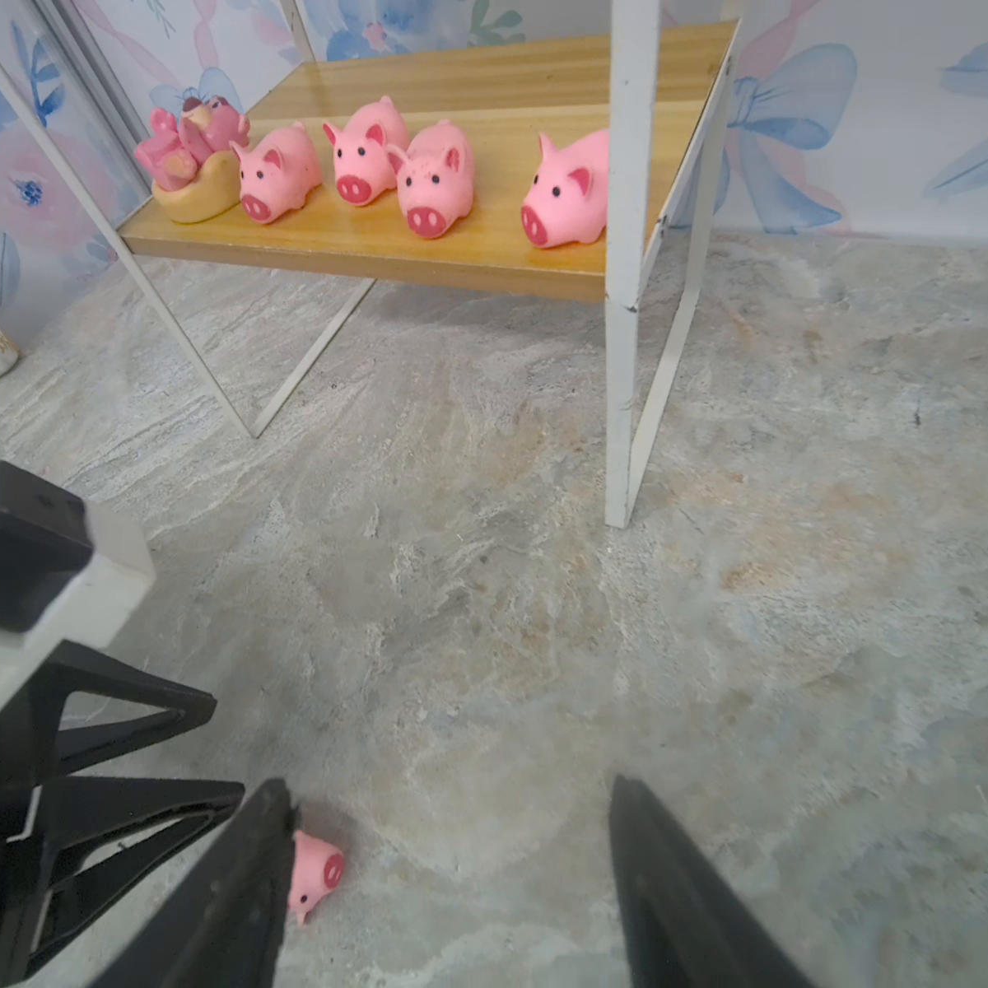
The forward offset of the small pink pig at <567, 200> from the gripper's fingertips along the tool axis is 149mm.
The gripper is lined up with the small pink pig at <567, 200> once it moves 36mm to the right and 87mm up.
